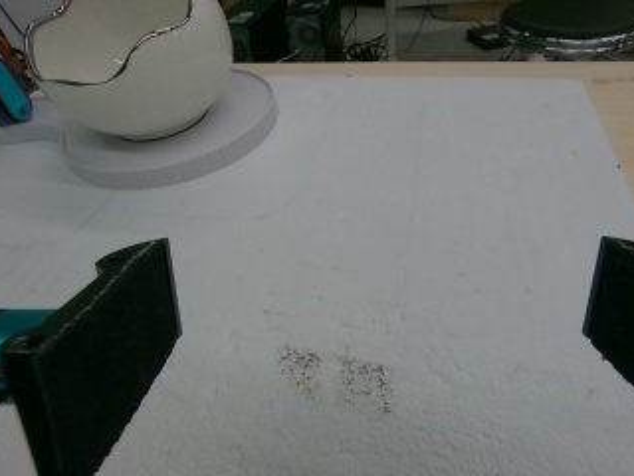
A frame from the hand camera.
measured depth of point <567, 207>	23.5 cm
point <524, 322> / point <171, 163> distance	23.5 cm
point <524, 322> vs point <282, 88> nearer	point <524, 322>
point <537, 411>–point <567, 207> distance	12.6 cm
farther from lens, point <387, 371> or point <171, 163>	point <171, 163>
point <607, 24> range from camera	88.1 cm
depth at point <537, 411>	15.9 cm
